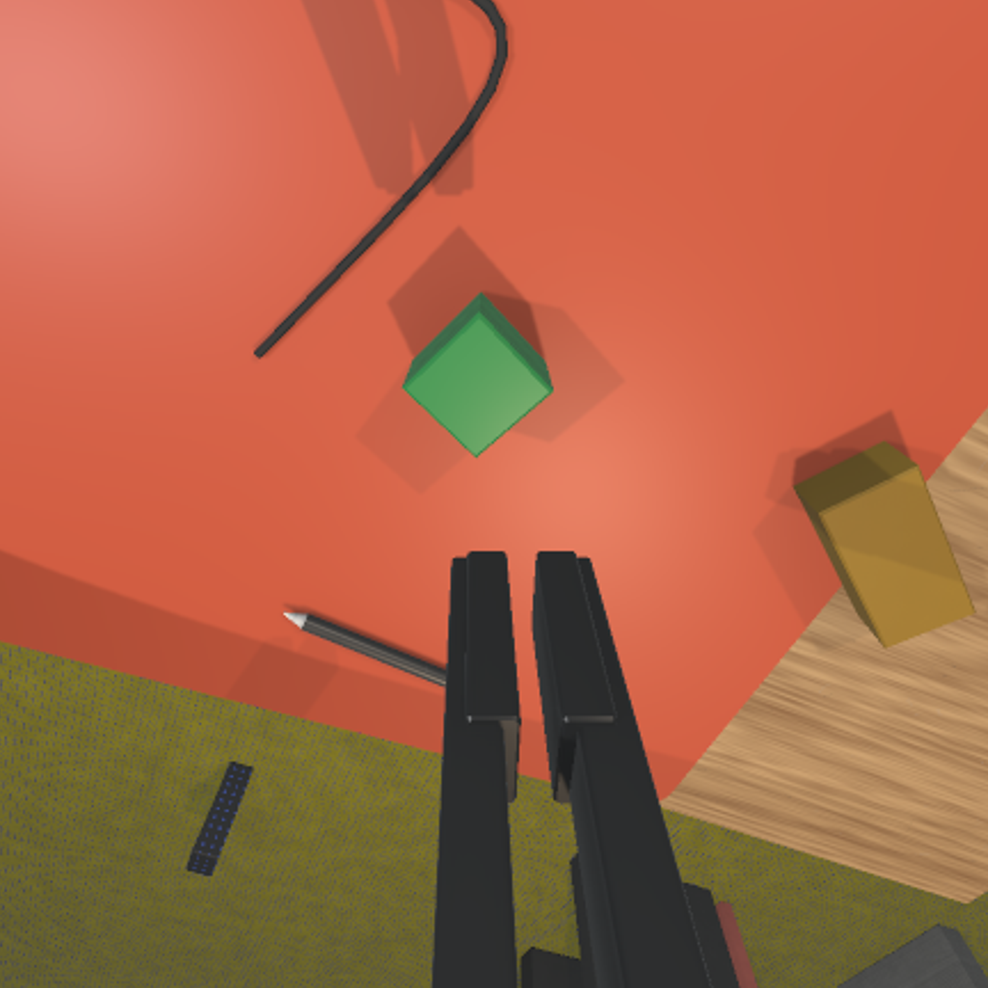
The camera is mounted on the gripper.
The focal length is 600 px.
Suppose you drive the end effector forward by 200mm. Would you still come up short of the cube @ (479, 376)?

no

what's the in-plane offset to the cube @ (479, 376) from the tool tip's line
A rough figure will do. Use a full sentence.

To center the cube @ (479, 376) on the tool axis, the gripper moves 8mm left and 15mm up.

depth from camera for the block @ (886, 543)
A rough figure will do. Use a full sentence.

From the viewpoint of this photo, the block @ (886, 543) is 230mm away.

